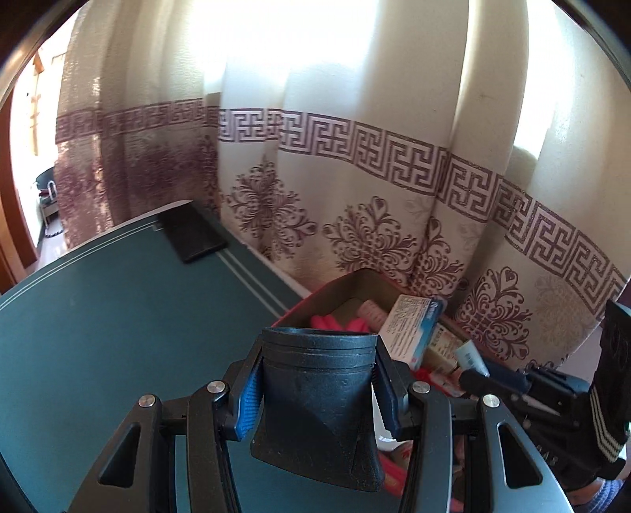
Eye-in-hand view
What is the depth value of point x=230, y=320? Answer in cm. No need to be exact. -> 27 centimeters.
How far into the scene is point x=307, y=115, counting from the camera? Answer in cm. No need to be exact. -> It's roughly 22 centimeters from the lens.
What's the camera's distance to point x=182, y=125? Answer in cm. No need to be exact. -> Approximately 35 centimeters.
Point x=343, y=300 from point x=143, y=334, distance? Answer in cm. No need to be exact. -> 25 centimeters
